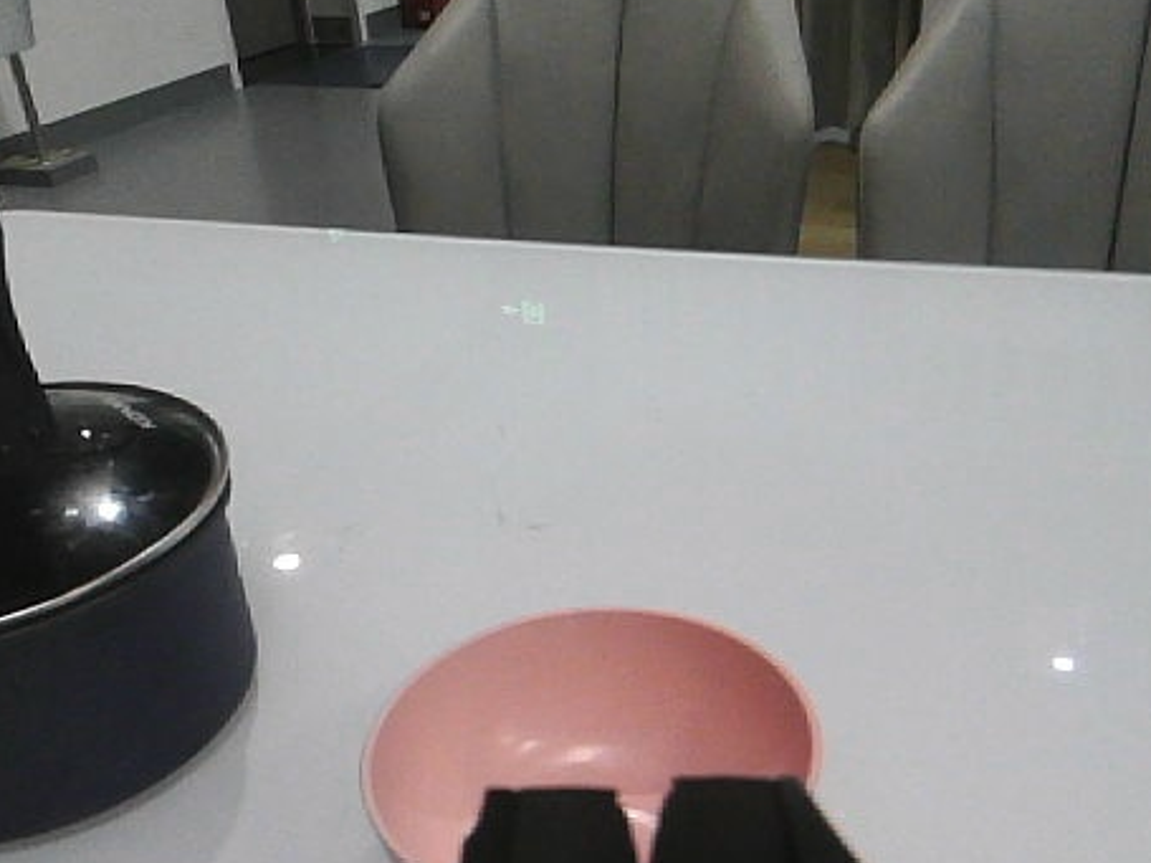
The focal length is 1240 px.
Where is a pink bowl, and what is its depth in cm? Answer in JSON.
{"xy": [600, 704], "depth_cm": 42.4}
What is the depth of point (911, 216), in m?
1.177
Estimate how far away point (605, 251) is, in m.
0.938
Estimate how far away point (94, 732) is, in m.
0.416
